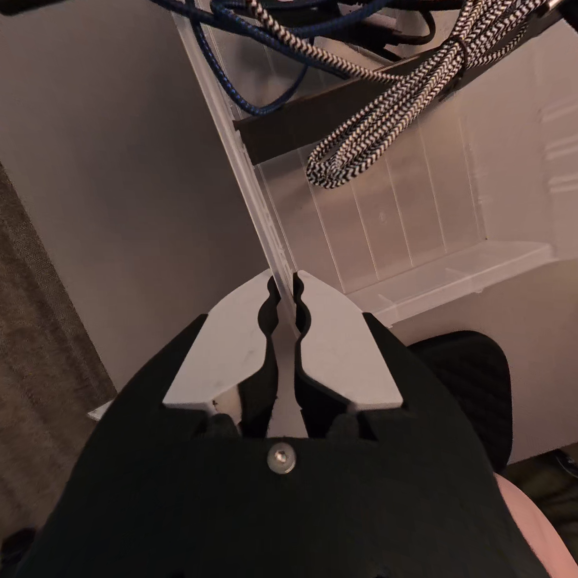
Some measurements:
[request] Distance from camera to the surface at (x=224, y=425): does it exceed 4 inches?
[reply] no
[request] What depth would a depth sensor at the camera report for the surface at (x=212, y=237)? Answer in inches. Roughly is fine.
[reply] 8
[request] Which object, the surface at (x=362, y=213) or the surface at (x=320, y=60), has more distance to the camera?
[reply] surface at (x=362, y=213)
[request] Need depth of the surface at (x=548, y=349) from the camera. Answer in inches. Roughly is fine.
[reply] 10
